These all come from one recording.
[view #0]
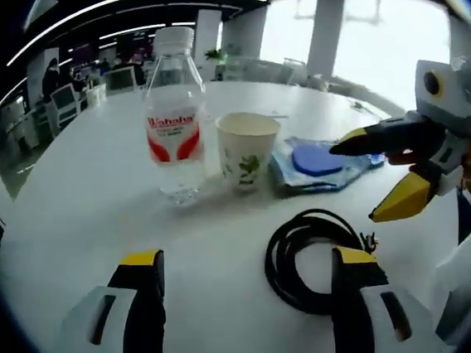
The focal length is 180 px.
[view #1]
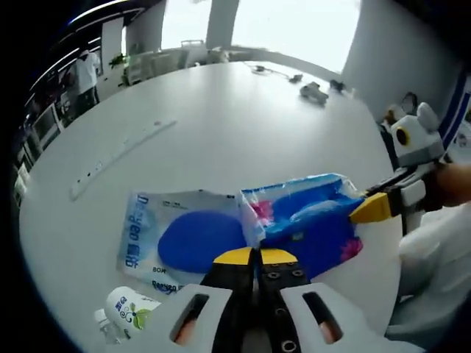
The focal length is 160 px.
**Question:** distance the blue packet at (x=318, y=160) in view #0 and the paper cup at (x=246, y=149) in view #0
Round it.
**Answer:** 16cm

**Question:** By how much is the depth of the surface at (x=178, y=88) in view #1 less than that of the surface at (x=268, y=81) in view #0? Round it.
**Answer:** 89cm

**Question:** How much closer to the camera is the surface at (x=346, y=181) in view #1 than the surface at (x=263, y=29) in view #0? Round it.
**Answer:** 296cm

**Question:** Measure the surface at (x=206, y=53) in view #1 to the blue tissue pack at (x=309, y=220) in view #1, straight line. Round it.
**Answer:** 234cm

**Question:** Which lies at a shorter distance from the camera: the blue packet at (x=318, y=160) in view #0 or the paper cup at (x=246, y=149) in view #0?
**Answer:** The paper cup

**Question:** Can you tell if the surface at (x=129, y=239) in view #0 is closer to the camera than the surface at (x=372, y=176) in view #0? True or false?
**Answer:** True

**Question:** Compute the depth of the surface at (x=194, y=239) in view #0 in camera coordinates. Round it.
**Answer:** 16cm

